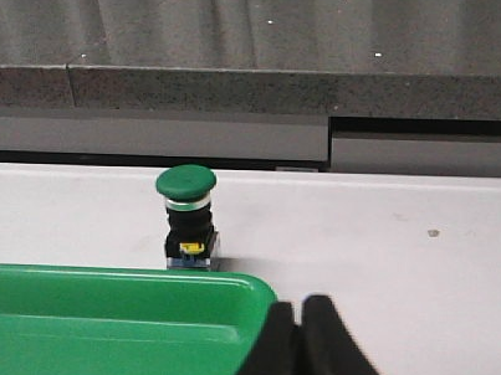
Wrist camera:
Query: What left-right shift would put the TCP in line with the green button at (183, 183) (centimeters)?
Result: 7.4 cm to the left
Query: Ignoring left-right and up-down, how far ahead of the fingers along the gripper's axis is the green button at (183, 183) (centimeters)?
Result: 25.8 cm
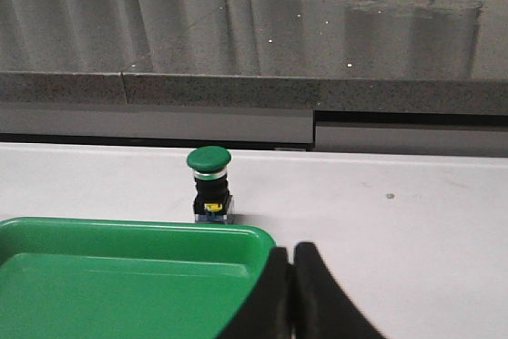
Query: What left-right shift would put the TCP in line with the green button at (211, 158) (centimeters)?
Result: 7.1 cm to the left
Query: Ignoring left-right and up-down, how far ahead of the fingers along the gripper's axis is the green button at (211, 158) (centimeters)?
Result: 26.3 cm
